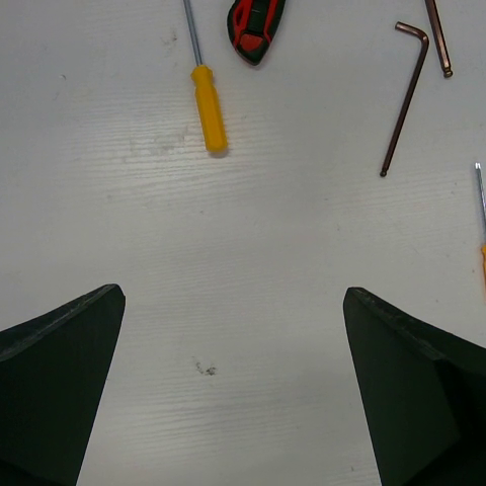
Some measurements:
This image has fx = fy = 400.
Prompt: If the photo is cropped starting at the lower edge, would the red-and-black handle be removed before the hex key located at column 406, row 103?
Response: No.

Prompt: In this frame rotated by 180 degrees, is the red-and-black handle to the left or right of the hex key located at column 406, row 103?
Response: Right.

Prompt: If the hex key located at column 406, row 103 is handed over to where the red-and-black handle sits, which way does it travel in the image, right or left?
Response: Left.

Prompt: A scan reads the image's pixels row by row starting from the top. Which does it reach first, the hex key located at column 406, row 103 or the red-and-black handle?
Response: The red-and-black handle.

